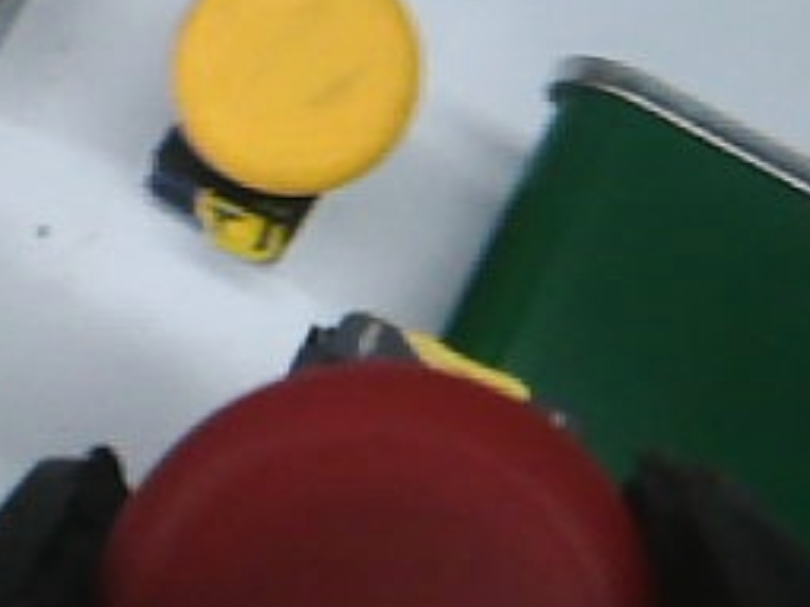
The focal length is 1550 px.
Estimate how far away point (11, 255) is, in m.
0.29
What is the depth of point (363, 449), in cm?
10.8
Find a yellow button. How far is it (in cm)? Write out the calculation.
Pixel: (293, 74)
Edge pixels: (176, 71), (417, 71)
Span in pixels = 417 - 176 = 241 px
Real span ≈ 3.6 cm
Depth = focal length × real span / span in pixels = 1550 × 3.6 / 241 = 23.2 cm
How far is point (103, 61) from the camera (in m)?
0.30
